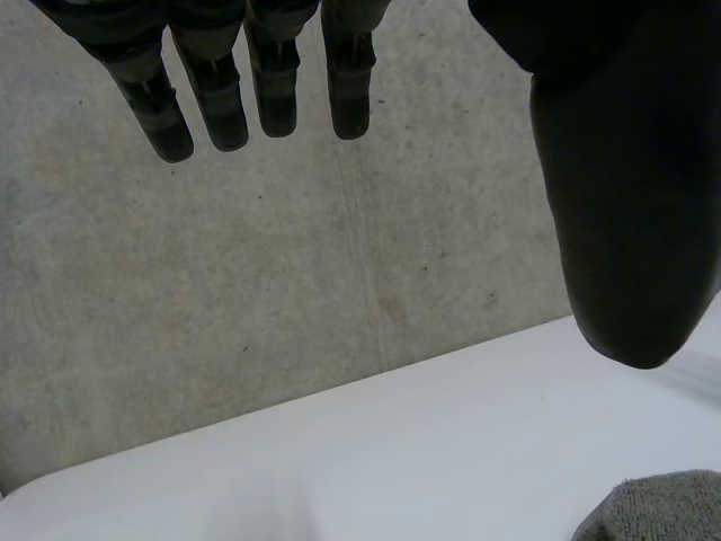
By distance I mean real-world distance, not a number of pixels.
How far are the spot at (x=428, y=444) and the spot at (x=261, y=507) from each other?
196 mm or so.
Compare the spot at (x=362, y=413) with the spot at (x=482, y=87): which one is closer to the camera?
The spot at (x=362, y=413) is nearer.
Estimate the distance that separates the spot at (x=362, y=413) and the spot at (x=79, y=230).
Roughly 460 mm.
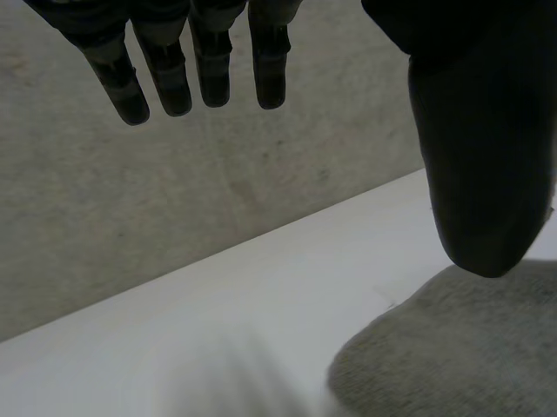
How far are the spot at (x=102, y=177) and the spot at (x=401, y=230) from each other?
512 mm or so.
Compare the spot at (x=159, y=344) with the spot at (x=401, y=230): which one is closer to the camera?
The spot at (x=159, y=344) is nearer.
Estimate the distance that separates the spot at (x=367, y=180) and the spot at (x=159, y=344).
Roughly 567 mm.
